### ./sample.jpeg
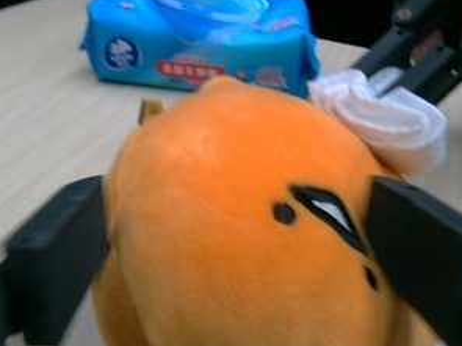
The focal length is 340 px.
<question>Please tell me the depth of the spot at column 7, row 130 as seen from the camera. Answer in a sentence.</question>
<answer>From the viewpoint of this photo, the spot at column 7, row 130 is 0.248 metres away.</answer>
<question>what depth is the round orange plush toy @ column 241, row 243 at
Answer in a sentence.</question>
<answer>The estimated depth of the round orange plush toy @ column 241, row 243 from the camera is 0.077 metres.</answer>
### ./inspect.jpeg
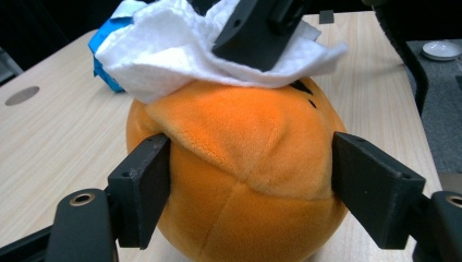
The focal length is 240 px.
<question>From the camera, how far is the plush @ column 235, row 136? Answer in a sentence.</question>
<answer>Judging by eye, the plush @ column 235, row 136 is 0.074 metres from the camera.</answer>
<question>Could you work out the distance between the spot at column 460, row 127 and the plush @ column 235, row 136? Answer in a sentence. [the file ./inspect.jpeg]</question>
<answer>Measured in 3D, the distance from the spot at column 460, row 127 to the plush @ column 235, row 136 is 1.269 metres.</answer>
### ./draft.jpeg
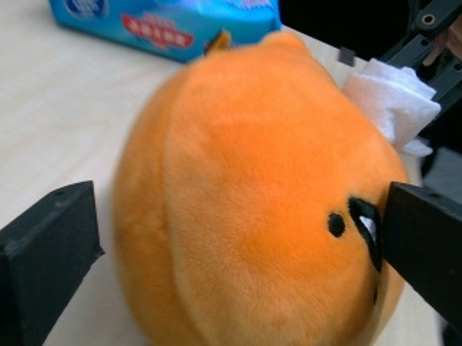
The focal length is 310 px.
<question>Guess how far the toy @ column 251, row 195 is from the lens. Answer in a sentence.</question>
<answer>The estimated depth of the toy @ column 251, row 195 from the camera is 0.078 metres.</answer>
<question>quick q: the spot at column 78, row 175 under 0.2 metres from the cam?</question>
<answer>Yes.</answer>
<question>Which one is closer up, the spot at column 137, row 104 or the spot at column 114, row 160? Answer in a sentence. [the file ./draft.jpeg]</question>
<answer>Comparing how far the spot at column 137, row 104 and the spot at column 114, row 160 are from the camera, the nearer is the spot at column 114, row 160.</answer>
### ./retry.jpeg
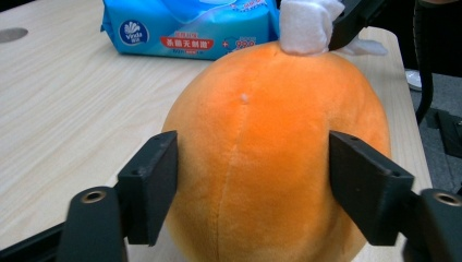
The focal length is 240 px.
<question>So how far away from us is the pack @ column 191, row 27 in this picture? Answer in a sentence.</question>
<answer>The z-distance from the camera to the pack @ column 191, row 27 is 0.257 metres.</answer>
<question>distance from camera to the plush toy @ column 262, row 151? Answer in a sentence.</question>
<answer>The distance between the lens and the plush toy @ column 262, row 151 is 0.078 metres.</answer>
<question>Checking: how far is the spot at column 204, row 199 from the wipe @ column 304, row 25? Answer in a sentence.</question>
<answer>As the crow flies, the spot at column 204, row 199 to the wipe @ column 304, row 25 is 0.090 metres.</answer>
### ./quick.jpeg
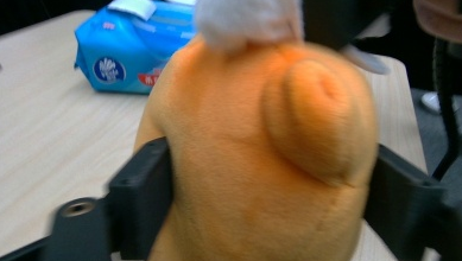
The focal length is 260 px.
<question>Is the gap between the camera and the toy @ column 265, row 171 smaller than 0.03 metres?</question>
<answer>No.</answer>
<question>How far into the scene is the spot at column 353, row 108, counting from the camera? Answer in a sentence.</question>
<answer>The camera sees the spot at column 353, row 108 at a depth of 0.064 metres.</answer>
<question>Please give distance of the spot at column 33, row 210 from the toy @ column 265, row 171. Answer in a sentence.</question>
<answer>The real-world distance between the spot at column 33, row 210 and the toy @ column 265, row 171 is approximately 0.195 metres.</answer>
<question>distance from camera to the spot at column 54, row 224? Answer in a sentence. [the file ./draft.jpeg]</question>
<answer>Along the camera's viewing axis, the spot at column 54, row 224 is 0.065 metres out.</answer>
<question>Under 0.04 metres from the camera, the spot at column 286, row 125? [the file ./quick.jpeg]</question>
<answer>No.</answer>
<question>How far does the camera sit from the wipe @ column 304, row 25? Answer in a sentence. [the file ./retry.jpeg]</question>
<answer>The wipe @ column 304, row 25 appears at a camera distance of 0.111 metres.</answer>
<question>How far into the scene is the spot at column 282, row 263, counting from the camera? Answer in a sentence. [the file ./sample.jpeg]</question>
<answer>The spot at column 282, row 263 lies at roughly 0.077 metres from the camera.</answer>
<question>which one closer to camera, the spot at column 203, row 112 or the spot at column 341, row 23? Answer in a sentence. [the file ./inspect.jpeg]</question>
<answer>In the comparison between the spot at column 203, row 112 and the spot at column 341, row 23, the closer to the camera is the spot at column 203, row 112.</answer>
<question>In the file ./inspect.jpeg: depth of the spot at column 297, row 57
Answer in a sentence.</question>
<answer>The depth of the spot at column 297, row 57 is 0.102 metres.</answer>
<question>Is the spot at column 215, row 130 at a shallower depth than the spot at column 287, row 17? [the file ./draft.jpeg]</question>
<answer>Yes.</answer>
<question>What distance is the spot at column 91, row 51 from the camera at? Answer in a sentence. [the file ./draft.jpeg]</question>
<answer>In camera coordinates, the spot at column 91, row 51 has a depth of 0.256 metres.</answer>
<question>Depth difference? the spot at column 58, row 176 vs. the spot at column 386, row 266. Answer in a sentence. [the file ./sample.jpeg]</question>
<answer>Subtracting the depth of the spot at column 386, row 266 from that of the spot at column 58, row 176 gives 0.132 metres.</answer>
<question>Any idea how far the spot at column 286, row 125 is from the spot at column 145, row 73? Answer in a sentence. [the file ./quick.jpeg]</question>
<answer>The segment joining the spot at column 286, row 125 and the spot at column 145, row 73 has a length of 0.232 metres.</answer>
